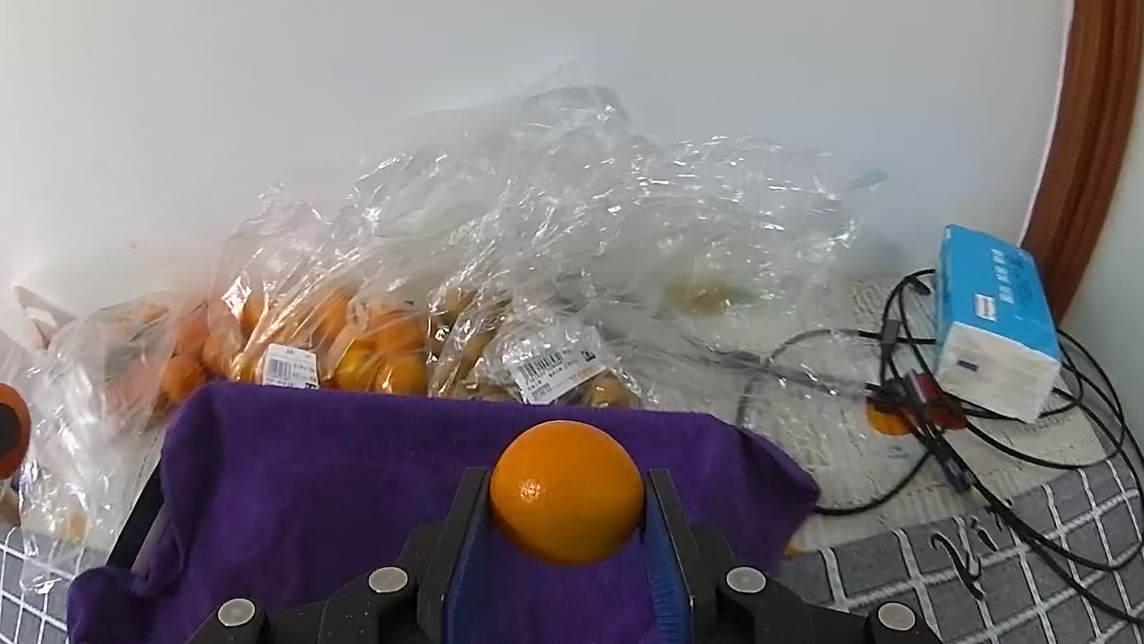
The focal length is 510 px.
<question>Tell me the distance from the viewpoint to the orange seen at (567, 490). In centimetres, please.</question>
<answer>about 10.1 cm</answer>
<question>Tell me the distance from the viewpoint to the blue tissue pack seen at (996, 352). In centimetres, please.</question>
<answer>about 22.9 cm</answer>
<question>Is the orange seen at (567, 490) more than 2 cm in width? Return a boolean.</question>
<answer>true</answer>
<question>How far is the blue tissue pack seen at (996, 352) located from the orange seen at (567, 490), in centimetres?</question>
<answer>about 29.1 cm</answer>
